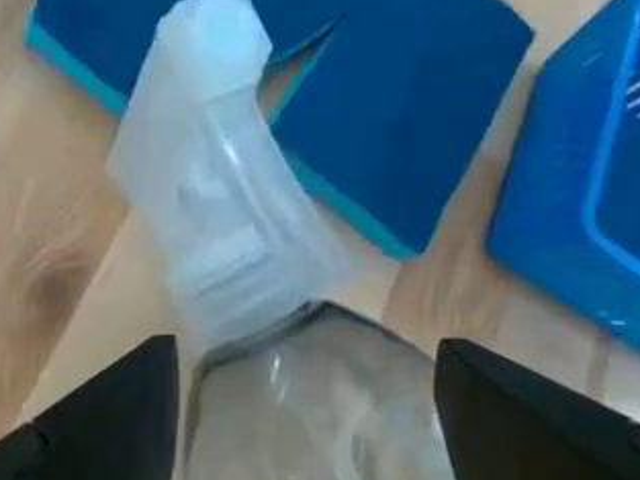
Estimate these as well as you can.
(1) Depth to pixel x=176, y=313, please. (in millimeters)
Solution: About 188 millimeters
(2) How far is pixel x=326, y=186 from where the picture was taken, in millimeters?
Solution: About 207 millimeters
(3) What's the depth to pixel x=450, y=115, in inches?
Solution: About 9.1 inches
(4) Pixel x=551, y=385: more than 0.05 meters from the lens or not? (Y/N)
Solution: Y
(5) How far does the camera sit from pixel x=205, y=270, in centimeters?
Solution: About 14.9 centimeters
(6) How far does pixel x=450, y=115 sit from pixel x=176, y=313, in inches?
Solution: About 4.5 inches
